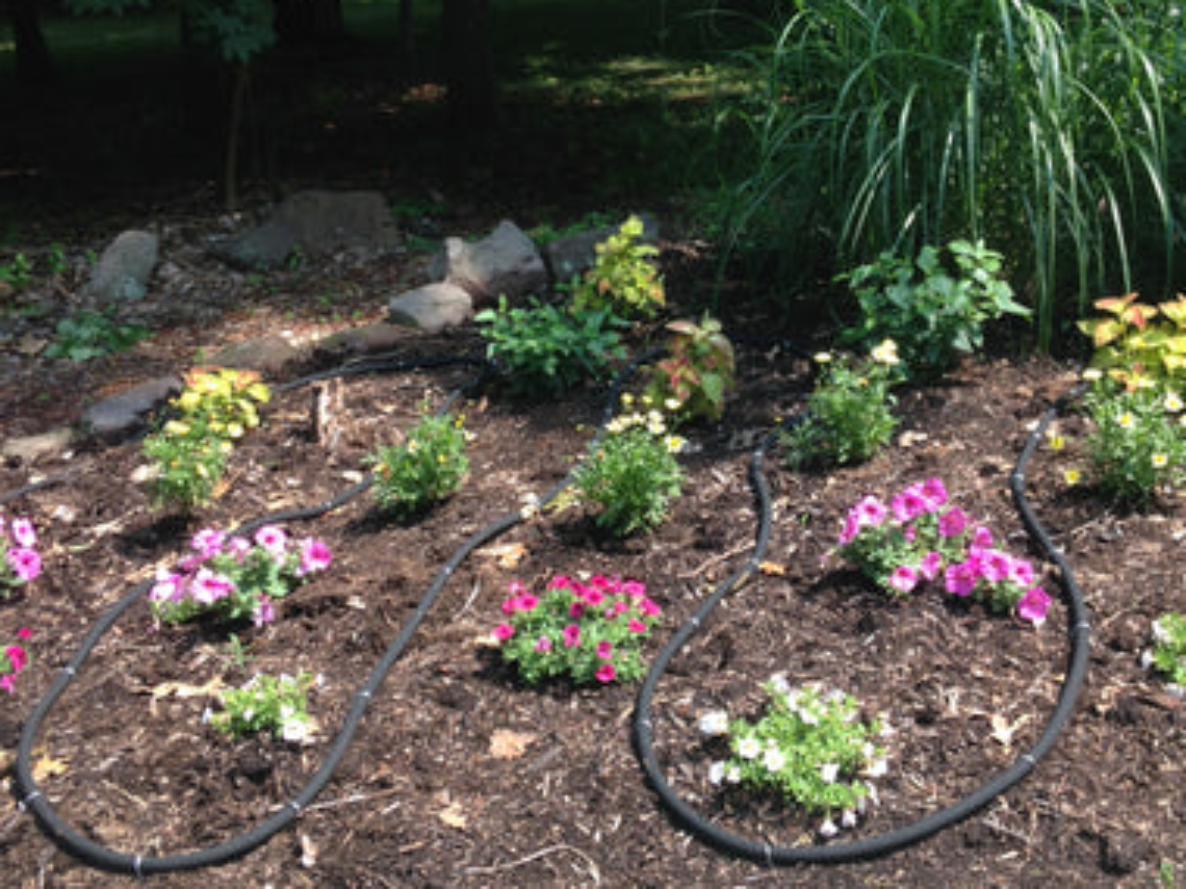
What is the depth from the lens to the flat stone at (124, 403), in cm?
444.1
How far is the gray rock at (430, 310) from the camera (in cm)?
499.6
